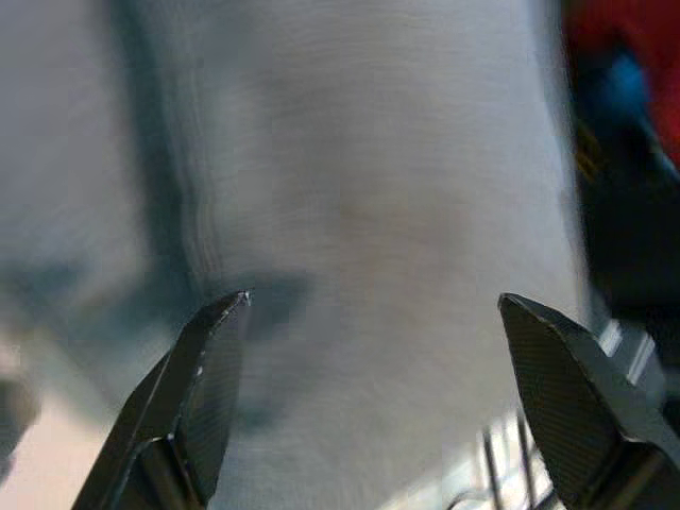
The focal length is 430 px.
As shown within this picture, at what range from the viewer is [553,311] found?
0.097 metres

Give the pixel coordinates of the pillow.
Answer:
(371, 214)

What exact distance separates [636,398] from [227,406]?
0.075 m

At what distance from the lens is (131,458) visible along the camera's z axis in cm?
6.3

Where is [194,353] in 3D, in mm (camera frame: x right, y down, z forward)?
(-27, 19, 80)

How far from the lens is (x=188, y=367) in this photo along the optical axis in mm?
77

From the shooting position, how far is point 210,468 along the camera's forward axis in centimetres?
8.0

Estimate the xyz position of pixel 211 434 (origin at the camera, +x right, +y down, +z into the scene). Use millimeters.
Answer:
(-25, 35, 81)

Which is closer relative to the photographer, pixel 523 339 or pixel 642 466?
pixel 642 466

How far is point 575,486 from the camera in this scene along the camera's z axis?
0.254 ft

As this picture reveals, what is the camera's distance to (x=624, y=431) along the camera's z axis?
6.5 centimetres

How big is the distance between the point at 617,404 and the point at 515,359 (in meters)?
0.035

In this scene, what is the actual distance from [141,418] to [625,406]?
7.8 centimetres

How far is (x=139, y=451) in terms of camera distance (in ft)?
0.210

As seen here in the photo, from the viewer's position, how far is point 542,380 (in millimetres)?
90
